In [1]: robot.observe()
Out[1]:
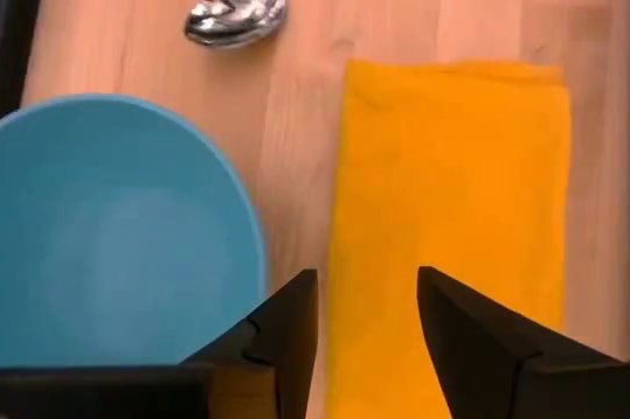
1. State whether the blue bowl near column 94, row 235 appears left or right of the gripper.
left
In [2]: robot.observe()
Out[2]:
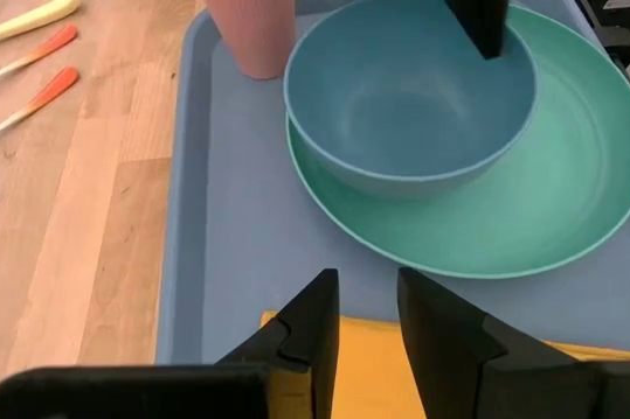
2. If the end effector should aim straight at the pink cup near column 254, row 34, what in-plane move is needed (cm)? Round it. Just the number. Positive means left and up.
[7, 9]
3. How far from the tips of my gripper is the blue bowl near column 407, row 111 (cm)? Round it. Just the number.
21
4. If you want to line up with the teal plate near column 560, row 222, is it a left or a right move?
right
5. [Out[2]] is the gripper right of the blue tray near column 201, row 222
yep
